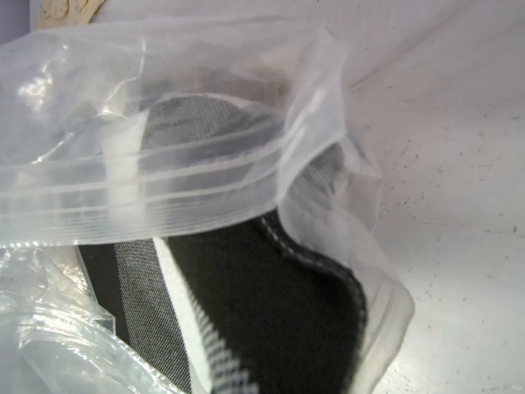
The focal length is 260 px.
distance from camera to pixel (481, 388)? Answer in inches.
7.0
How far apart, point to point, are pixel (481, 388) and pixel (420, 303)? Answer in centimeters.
5.8
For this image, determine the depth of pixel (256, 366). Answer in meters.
0.042
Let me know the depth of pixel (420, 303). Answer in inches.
7.6
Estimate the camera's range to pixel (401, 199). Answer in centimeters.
19.6
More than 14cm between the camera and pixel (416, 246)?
Yes
